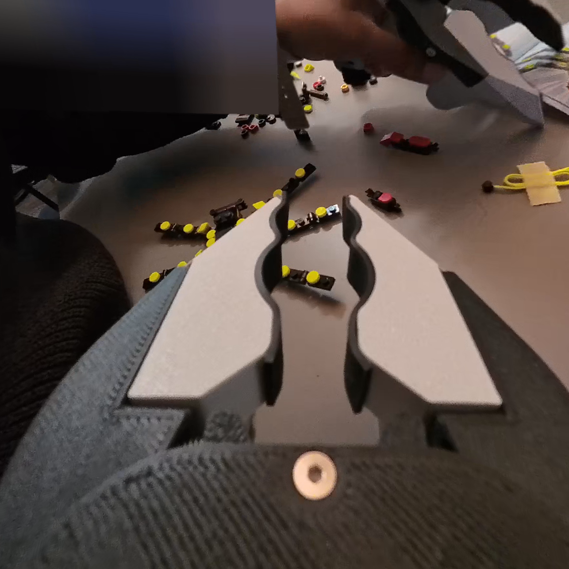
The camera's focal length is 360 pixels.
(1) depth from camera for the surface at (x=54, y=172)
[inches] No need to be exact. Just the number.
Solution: 14
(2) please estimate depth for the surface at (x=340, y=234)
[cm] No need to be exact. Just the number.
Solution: 24
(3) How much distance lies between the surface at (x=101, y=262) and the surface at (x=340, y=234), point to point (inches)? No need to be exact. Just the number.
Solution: 8
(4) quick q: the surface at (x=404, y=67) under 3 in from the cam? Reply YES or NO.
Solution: NO
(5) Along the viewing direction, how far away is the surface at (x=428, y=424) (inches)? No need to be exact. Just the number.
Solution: 3
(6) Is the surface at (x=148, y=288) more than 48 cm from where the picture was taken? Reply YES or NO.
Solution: NO
